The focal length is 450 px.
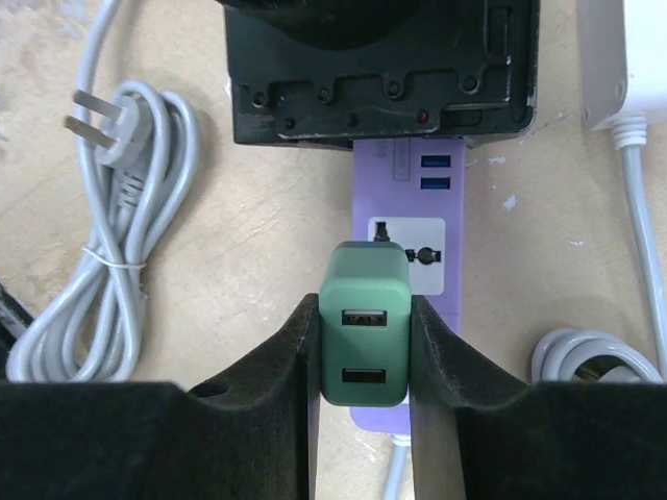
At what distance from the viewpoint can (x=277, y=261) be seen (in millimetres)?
242

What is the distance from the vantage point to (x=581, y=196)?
20.8 cm

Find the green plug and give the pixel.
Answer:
[365,359]

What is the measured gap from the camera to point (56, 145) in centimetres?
27.0

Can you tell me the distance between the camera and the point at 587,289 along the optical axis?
208 mm

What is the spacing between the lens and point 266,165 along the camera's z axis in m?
0.242

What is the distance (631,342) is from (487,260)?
79 mm

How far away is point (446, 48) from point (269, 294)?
0.523ft

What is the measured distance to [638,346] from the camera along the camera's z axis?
0.667 ft

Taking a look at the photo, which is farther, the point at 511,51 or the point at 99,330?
the point at 99,330

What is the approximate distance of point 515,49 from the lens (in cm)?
12.1

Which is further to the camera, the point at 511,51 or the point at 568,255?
the point at 568,255

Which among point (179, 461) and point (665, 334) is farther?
point (665, 334)

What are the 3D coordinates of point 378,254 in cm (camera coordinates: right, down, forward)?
(1.4, 0.1, 13.8)

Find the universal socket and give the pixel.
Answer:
[406,242]

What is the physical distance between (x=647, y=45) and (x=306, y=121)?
0.129 m

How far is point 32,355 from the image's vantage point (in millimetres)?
238

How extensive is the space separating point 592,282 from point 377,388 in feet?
0.462

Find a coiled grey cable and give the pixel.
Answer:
(120,260)

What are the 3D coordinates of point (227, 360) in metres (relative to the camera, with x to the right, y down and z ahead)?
(-0.057, 0.060, 0.250)
